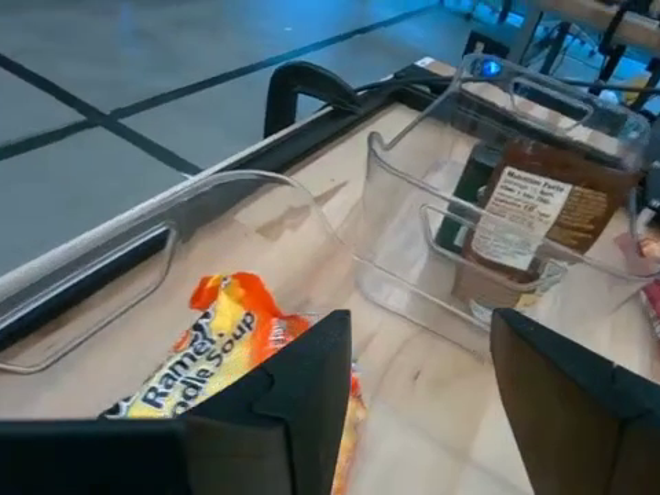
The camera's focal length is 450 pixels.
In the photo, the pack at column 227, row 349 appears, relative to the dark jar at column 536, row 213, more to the left.
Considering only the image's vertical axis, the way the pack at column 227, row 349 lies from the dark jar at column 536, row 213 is down.
